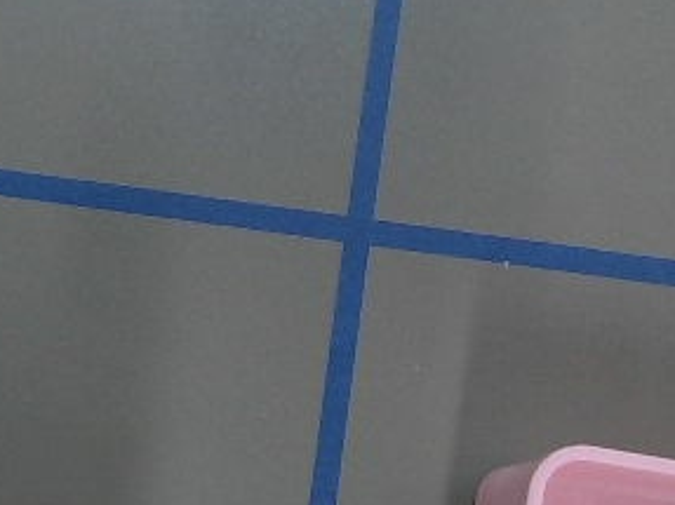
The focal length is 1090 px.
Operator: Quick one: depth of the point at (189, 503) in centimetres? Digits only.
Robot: 39.4
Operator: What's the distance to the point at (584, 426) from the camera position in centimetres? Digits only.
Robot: 41.2
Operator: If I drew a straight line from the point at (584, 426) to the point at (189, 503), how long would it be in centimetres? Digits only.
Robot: 14.9
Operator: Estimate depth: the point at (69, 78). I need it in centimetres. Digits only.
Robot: 41.4
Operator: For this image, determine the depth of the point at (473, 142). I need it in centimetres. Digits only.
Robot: 42.5
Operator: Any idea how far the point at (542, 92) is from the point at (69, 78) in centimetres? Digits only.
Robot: 18.2
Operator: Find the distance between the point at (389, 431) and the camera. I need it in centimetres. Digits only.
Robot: 40.5
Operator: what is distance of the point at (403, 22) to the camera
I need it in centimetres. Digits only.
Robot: 42.9
